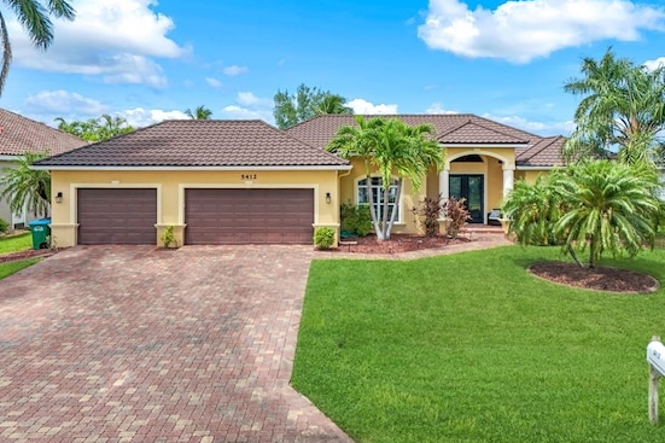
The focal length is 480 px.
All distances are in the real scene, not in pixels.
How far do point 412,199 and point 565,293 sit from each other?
9.36 meters

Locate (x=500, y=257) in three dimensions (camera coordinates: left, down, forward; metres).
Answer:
(-5.16, 1.11, 14.70)

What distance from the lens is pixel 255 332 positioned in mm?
9146

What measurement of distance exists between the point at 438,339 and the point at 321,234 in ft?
26.8

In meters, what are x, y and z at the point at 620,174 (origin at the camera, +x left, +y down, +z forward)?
(-6.96, -1.14, 11.50)

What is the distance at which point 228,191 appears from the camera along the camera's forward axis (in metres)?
17.3

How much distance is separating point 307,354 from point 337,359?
0.55 m

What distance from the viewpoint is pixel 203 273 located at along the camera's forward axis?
13.4 meters

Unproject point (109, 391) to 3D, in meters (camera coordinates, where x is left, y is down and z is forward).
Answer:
(3.16, 2.40, 6.78)

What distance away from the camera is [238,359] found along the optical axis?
7935 mm

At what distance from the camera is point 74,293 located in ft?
37.8

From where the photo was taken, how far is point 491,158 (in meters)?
22.4

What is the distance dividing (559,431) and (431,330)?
3.78 meters

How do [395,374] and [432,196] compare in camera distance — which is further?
[432,196]

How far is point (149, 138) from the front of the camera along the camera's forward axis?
62.9 ft

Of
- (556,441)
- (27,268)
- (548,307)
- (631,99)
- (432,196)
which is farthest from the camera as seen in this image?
(432,196)

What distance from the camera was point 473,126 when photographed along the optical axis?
21435mm

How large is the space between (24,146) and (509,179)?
23306 millimetres

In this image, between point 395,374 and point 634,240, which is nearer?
point 395,374

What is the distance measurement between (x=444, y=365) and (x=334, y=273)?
231 inches

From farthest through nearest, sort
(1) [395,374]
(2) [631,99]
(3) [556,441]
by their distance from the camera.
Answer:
1. (2) [631,99]
2. (1) [395,374]
3. (3) [556,441]

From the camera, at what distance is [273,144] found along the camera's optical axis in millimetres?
18666
